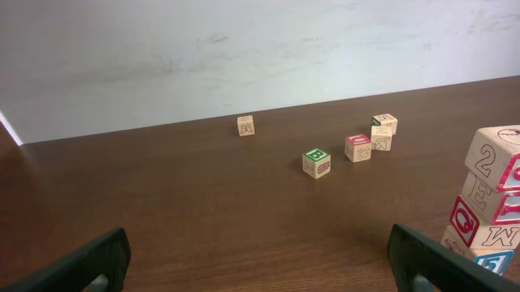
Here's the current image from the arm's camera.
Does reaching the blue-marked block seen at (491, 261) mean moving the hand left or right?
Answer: Confirmed: right.
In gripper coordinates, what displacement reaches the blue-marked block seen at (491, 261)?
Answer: It's 17.6 cm to the right, 9.4 cm down and 6.9 cm forward.
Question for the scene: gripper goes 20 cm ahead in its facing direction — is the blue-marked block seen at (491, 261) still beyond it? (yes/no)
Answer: no
